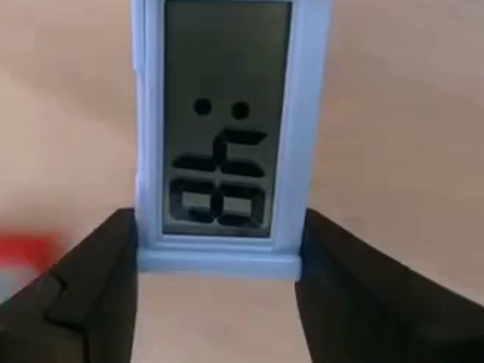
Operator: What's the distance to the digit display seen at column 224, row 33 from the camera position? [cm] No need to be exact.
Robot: 8 cm
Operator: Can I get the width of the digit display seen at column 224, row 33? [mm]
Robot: 21 mm
